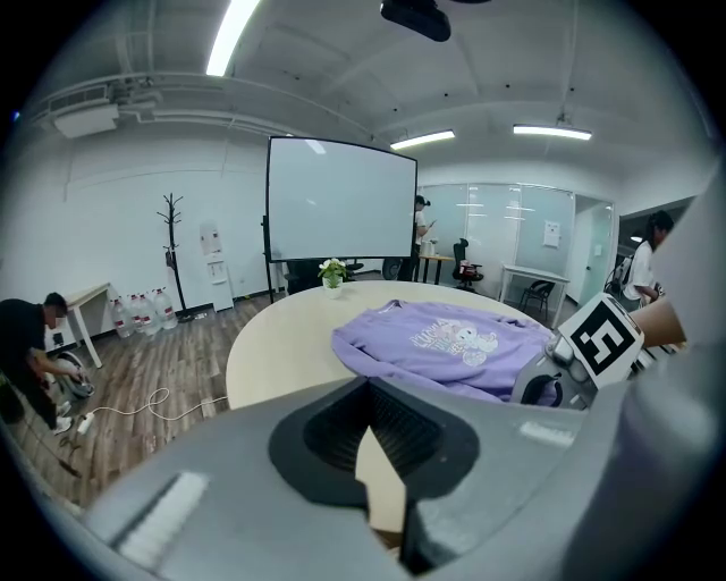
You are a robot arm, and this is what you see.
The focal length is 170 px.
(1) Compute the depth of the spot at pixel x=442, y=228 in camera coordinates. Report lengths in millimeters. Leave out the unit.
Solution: 3582
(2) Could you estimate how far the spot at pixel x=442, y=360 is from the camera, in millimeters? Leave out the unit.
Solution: 309
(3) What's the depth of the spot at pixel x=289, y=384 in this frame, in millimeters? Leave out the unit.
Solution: 259
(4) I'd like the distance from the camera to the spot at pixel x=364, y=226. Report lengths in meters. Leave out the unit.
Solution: 1.29
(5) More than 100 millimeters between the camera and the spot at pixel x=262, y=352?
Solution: yes
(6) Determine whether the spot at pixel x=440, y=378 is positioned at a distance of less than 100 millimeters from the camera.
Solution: no
